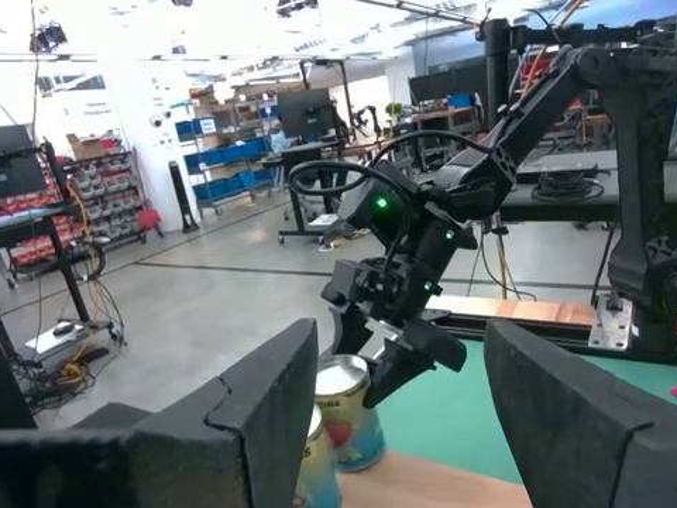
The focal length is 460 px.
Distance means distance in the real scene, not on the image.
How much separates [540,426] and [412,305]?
396 mm

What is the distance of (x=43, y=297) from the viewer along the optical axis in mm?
4217

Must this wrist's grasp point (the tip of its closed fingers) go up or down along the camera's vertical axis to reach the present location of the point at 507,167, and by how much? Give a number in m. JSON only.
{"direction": "up", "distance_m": 0.111}

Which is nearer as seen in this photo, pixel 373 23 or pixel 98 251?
pixel 98 251

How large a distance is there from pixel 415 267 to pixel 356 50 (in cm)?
575.8

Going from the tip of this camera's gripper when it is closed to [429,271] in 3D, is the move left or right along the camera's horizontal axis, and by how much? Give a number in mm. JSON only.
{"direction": "right", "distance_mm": 80}

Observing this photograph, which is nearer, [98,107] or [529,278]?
[529,278]

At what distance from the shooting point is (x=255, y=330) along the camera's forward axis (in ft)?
9.893

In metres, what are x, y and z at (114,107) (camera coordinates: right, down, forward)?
(-2.637, -1.726, 5.522)

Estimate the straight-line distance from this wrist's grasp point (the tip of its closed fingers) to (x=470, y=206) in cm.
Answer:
38.8

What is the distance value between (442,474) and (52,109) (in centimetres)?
619.5

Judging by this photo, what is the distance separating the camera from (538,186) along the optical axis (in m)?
1.081

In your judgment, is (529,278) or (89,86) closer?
(529,278)

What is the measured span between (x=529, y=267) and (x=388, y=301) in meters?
2.966

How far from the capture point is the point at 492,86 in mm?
1072

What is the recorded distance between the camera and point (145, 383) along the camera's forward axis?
2662 millimetres

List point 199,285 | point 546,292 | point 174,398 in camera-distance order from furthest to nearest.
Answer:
point 199,285, point 546,292, point 174,398

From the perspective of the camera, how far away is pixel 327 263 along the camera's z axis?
4049 mm

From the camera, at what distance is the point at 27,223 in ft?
9.968

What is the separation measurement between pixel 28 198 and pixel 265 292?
1.825 meters

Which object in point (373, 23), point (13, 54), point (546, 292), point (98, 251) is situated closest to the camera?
point (546, 292)

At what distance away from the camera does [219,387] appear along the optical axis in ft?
0.237

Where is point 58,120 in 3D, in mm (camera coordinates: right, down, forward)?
(-3196, -1524, 5360)

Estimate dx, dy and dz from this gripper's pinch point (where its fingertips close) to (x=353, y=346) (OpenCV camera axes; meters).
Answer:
(0.002, 0.084, 0.407)

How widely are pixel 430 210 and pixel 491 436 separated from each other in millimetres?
287

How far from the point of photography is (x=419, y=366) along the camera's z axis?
45.5cm

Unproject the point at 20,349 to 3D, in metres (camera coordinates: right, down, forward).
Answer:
(-2.030, 0.610, 2.992)
